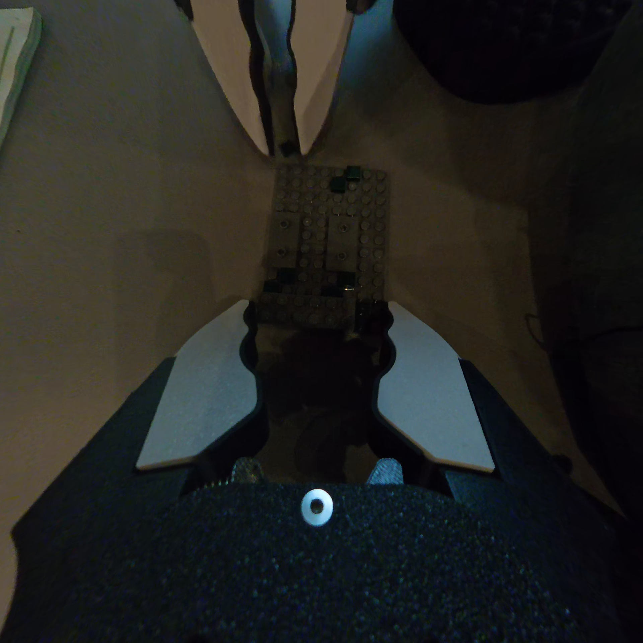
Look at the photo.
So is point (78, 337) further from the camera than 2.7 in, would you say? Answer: Yes
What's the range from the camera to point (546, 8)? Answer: About 6.2 in
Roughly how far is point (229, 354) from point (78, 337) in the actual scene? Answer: About 4.4 in
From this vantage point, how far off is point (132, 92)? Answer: About 6.8 in
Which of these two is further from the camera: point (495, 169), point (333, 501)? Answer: Point (495, 169)
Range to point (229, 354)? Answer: About 3.6 in
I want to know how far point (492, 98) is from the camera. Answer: About 6.6 in
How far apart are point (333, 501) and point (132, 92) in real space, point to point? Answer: About 9.9 in
